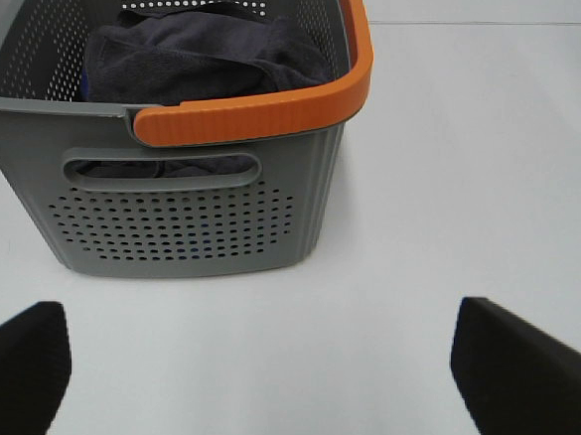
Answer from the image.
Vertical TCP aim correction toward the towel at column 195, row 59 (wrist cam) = up
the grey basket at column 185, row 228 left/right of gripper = left
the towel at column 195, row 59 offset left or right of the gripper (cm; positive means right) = -5
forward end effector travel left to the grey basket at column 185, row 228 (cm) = 22
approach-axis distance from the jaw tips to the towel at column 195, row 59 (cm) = 31
